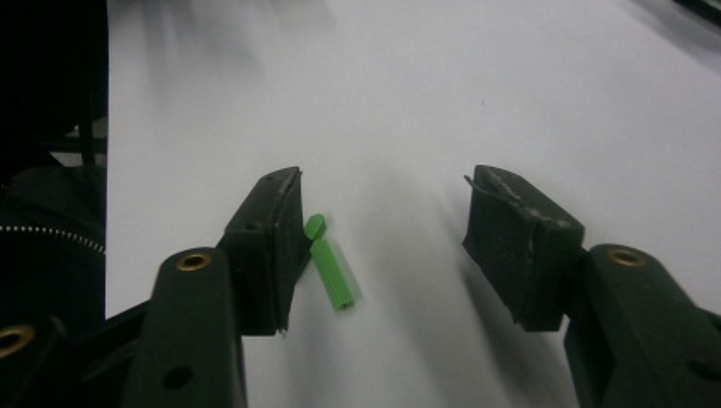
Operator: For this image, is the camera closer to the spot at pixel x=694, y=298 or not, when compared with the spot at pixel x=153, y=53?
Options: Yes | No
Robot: Yes
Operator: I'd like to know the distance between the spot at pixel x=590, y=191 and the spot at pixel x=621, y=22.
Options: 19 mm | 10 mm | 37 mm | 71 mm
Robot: 71 mm
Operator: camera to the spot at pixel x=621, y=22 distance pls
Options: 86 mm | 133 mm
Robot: 133 mm
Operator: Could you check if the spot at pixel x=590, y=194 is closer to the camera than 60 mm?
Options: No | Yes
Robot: No
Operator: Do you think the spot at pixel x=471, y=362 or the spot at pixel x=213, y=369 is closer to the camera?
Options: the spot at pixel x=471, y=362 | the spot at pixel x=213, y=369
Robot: the spot at pixel x=213, y=369
